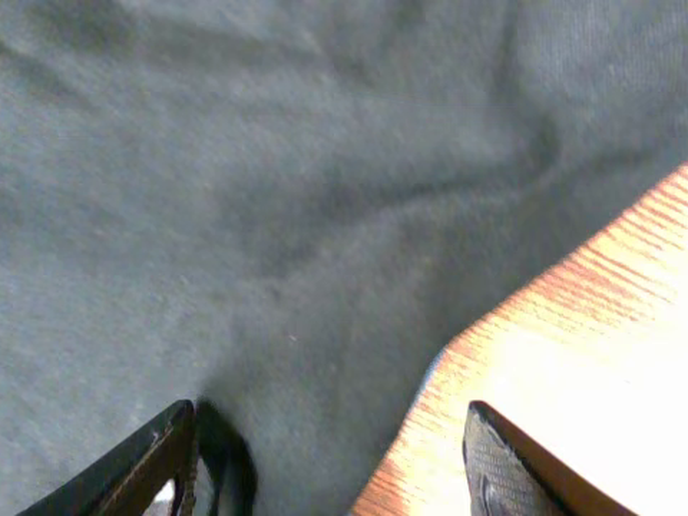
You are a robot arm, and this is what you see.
Operator: between pixel column 668, row 113 and pixel column 452, row 392 which is further from camera
Robot: pixel column 452, row 392
Operator: Please identify which of pixel column 470, row 91 and pixel column 513, row 457 is nearest the camera.
Robot: pixel column 513, row 457
Operator: I want to know how far pixel column 654, row 188 is from the camera. In cm, please. Leave out the unit.
Robot: 13.4
Operator: Taking 6 cm as the threshold, is pixel column 533, row 49 beyond it from the camera? Reply YES or NO.
Robot: YES.
